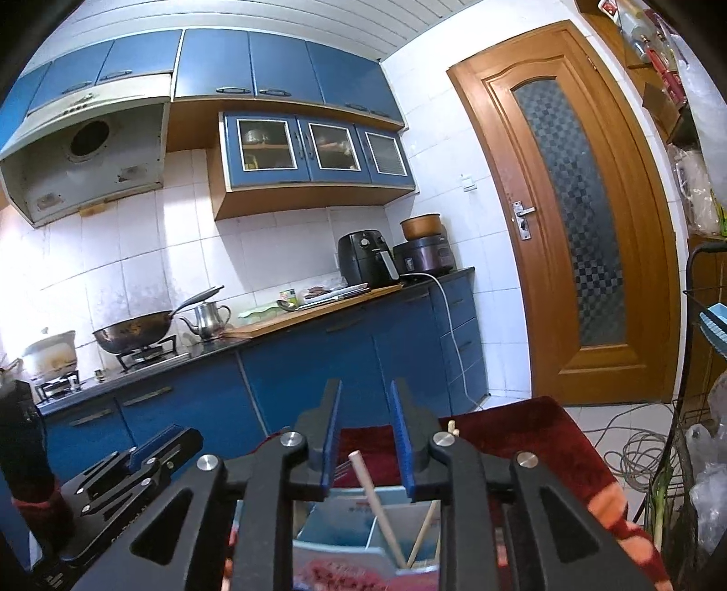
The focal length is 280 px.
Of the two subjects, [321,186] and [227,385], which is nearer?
[227,385]

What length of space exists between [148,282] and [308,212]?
0.906m

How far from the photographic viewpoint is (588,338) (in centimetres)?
98.4

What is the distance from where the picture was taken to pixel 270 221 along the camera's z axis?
1336mm

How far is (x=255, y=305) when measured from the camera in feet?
4.071

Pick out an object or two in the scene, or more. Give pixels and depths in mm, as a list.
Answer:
- holder (344, 523): 192 mm

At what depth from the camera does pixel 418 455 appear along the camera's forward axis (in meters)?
0.073

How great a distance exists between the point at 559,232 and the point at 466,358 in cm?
79.5

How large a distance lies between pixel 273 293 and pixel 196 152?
0.861m

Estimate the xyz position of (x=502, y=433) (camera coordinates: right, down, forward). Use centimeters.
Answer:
(20.8, 20.2, 34.4)

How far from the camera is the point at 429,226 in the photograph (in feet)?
4.635

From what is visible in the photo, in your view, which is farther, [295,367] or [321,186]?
[321,186]

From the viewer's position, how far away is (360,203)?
1641 mm

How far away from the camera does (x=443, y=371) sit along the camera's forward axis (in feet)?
4.095

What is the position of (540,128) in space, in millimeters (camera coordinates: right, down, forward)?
(808, -791, 929)

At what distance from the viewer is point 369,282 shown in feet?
4.139

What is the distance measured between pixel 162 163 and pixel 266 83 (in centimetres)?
57.2

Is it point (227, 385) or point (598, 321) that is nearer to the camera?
point (227, 385)
